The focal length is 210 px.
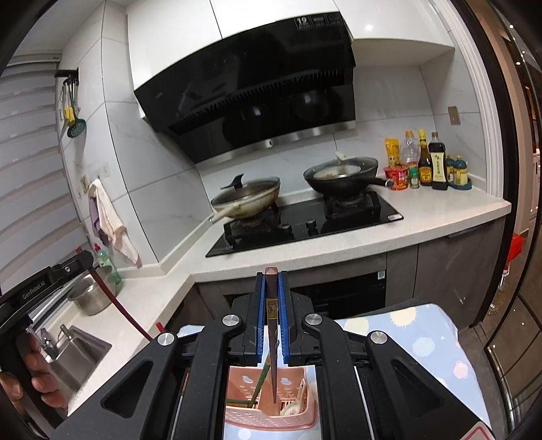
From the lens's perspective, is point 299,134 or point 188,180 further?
point 188,180

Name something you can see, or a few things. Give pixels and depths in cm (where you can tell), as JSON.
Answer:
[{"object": "dark brown chopstick", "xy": [271, 305], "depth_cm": 11.4}, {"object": "blue dotted cloth", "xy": [424, 342], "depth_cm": 28.7}, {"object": "pale spoon", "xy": [293, 405]}]

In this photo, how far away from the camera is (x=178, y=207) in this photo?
36.82 inches

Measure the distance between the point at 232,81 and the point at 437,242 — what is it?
93.0cm

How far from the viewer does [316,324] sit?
0.07m

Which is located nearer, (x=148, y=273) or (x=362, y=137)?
(x=148, y=273)

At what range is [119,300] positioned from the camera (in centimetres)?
64.6

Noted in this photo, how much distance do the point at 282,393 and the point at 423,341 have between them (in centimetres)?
28.9

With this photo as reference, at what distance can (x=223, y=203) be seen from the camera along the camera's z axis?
0.82 metres

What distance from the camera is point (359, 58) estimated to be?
2.552ft

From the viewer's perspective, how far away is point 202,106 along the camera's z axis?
72.0 cm

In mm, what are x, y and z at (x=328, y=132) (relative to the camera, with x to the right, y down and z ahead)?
(277, -475, 943)

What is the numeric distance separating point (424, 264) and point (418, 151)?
0.62 m

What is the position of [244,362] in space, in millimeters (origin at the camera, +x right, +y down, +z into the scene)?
(-10, 48, 64)

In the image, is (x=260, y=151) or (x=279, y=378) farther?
(x=260, y=151)

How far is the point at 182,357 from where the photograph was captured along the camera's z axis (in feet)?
0.20

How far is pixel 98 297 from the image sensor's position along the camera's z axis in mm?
577

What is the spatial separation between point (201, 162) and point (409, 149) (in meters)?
1.13
